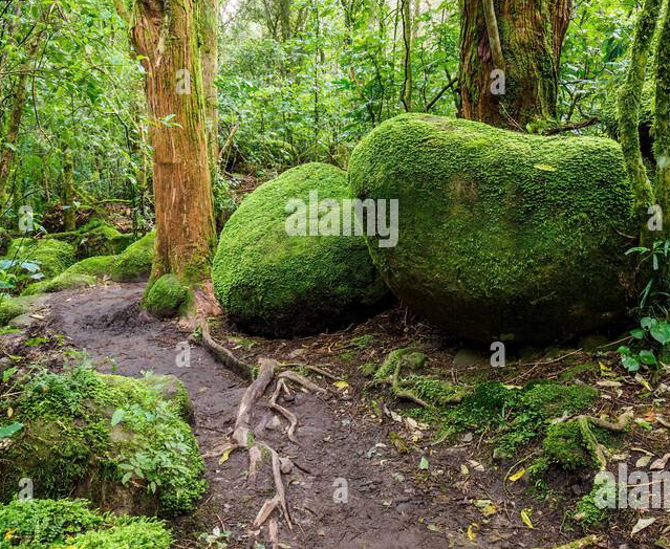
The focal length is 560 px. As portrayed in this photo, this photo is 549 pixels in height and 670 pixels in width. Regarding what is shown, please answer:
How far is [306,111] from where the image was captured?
922 centimetres

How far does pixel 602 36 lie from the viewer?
271 inches

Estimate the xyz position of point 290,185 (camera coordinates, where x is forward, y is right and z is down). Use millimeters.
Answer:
(7023, -545, -1123)

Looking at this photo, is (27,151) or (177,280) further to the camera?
(177,280)

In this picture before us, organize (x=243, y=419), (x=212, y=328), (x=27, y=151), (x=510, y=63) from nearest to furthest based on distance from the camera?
(x=27, y=151), (x=243, y=419), (x=510, y=63), (x=212, y=328)

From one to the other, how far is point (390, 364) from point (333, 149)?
5015 millimetres

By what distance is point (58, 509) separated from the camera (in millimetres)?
2820

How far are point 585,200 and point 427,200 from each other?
47.3 inches

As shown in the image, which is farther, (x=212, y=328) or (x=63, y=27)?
(x=212, y=328)

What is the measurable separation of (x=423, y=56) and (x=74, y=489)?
720 centimetres

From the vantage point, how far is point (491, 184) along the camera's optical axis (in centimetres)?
444

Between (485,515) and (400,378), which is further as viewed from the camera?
(400,378)

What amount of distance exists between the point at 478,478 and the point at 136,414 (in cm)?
222

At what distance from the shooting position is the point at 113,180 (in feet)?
37.7

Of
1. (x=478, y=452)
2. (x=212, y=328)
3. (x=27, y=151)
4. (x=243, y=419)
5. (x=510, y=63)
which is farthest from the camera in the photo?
(x=212, y=328)

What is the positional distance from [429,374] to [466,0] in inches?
148

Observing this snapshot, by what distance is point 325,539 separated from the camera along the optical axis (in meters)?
3.39

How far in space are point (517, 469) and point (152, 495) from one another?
2.26 metres

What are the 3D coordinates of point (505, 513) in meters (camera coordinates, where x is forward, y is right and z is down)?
(3.34, 1.02, 1.42)

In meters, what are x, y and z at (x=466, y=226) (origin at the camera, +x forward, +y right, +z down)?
(4.44, 1.05, -0.39)

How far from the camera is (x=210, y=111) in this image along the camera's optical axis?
10747mm

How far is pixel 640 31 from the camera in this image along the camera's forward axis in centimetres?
371

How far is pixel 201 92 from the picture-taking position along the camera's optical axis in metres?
7.15
